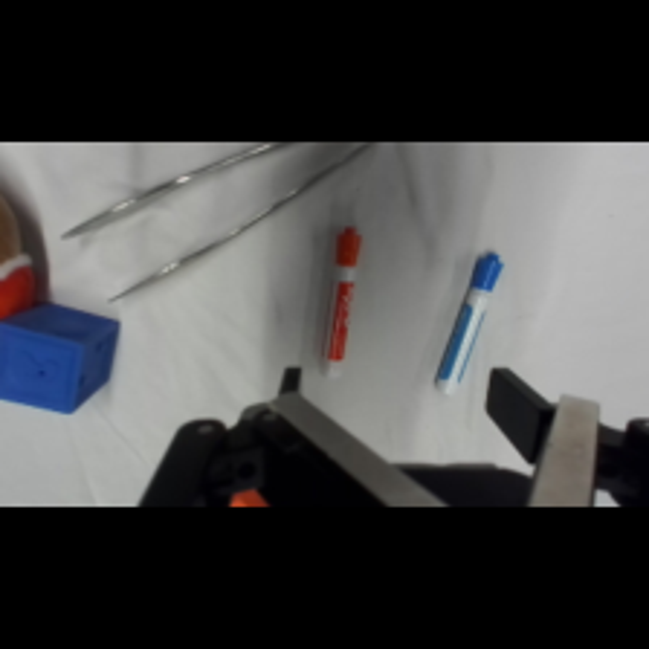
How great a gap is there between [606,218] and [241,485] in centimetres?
33.8

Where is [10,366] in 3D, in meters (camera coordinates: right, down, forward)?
(-0.210, 0.025, 0.233)

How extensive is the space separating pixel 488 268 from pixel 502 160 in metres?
0.080

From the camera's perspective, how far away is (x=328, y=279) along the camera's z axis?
0.915 feet

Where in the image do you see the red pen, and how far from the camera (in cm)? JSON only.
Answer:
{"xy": [340, 296], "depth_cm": 27.0}

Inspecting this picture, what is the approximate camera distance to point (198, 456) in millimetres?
89

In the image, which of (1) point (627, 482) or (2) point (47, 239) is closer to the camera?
(1) point (627, 482)

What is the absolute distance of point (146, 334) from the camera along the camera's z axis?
279 mm

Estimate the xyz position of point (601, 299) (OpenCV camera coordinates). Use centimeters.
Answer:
(23.8, -2.5, 30.3)

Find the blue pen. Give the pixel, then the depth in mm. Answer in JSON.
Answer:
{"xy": [467, 320], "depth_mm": 284}

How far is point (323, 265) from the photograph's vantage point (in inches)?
10.84

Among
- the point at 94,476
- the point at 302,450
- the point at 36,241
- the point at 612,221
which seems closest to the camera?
the point at 302,450

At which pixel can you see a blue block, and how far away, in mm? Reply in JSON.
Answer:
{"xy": [56, 357], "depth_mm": 234}

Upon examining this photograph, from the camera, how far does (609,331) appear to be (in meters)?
0.313

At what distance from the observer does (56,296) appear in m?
0.265

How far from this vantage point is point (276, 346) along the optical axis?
0.291 meters

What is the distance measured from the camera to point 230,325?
0.283m

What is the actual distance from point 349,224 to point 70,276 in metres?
0.212

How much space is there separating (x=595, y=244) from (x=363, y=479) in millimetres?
319

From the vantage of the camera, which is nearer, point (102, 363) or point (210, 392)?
point (102, 363)
